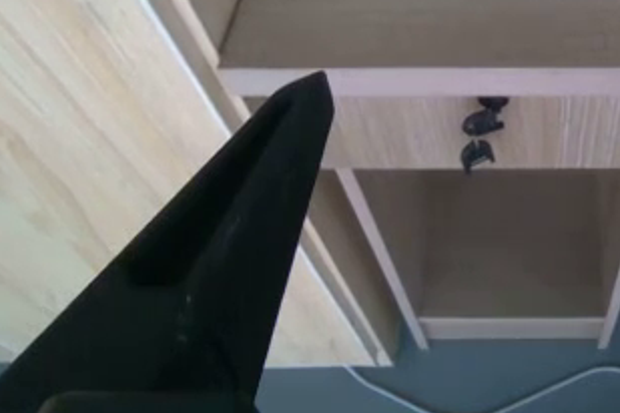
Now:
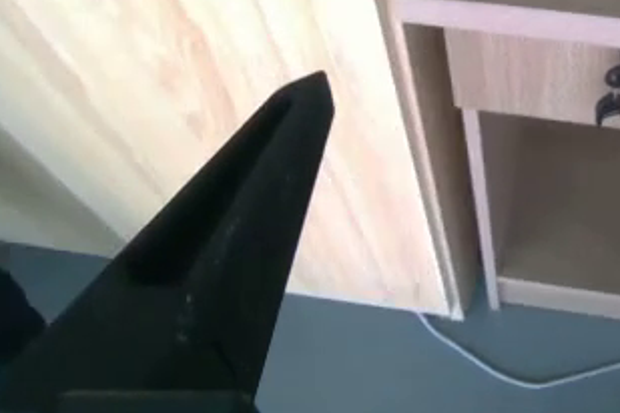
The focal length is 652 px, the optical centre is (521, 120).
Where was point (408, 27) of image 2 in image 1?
[248, 100]
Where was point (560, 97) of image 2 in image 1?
[427, 148]
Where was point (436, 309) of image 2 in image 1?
[358, 361]
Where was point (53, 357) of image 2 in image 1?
on the gripper
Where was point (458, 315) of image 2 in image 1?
[385, 362]
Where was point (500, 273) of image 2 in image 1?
[421, 315]
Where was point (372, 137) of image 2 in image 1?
hidden
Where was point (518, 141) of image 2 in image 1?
[426, 172]
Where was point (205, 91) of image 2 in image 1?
[39, 188]
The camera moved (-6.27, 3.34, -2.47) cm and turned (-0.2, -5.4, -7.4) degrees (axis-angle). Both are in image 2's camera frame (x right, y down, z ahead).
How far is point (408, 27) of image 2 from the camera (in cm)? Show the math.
Same point in image 1: (248, 100)
Lens distortion: small
With the camera's turn undone = (248, 100) rotated by (0.2, 5.4, 7.4) degrees = (322, 68)
Disparity in x = 322 - 408 = -86 px
Pixels from centre = 322 - 521 = -199 px
Depth = (focal length × move right - pixels from centre × move ahead) / disparity = (652 × (-6.27) - (-199) × (-2.47)) / (-86) = (-4088.04 - 491.53) / (-86) = -4579.57 / (-86) = 53.3 cm
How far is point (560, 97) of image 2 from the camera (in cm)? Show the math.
Same point in image 1: (427, 148)
Lens distortion: small
With the camera's turn undone = (427, 148) rotated by (0.2, 5.4, 7.4) degrees = (486, 137)
Disparity in x = 486 - 560 = -74 px
Pixels from centre = 486 - 521 = -35 px
Depth = (focal length × move right - pixels from centre × move ahead) / disparity = (652 × (-6.27) - (-35) × (-2.47)) / (-74) = (-4088.04 - 86.45) / (-74) = -4174.49 / (-74) = 56.4 cm
